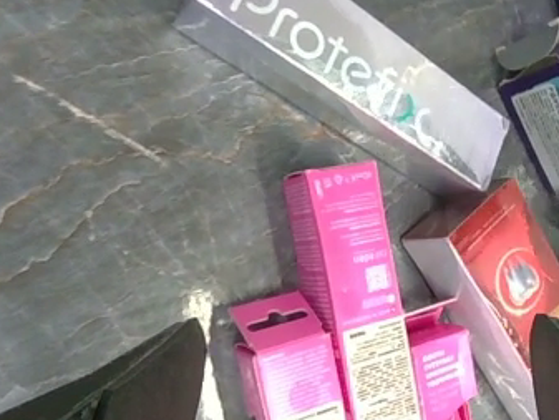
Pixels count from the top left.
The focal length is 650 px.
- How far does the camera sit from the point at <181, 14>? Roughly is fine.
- Around 0.29 meters.
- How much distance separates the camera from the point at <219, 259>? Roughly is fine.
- Around 0.31 meters.
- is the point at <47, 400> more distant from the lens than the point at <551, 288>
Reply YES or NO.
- NO.
